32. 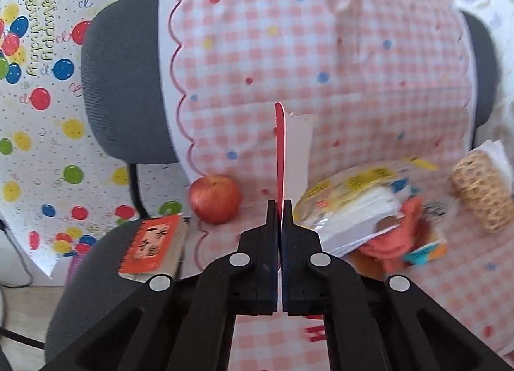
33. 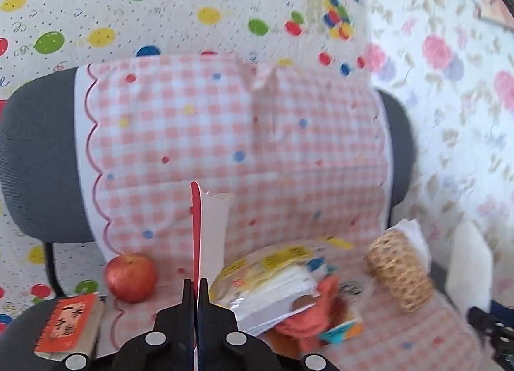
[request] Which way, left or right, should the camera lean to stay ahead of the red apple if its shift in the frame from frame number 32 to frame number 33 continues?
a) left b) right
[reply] a
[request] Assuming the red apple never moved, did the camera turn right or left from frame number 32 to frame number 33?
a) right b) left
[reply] a
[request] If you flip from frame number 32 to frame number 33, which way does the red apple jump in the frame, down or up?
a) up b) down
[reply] b
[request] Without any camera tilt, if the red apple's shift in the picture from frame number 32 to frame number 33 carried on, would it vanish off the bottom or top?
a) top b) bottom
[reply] b
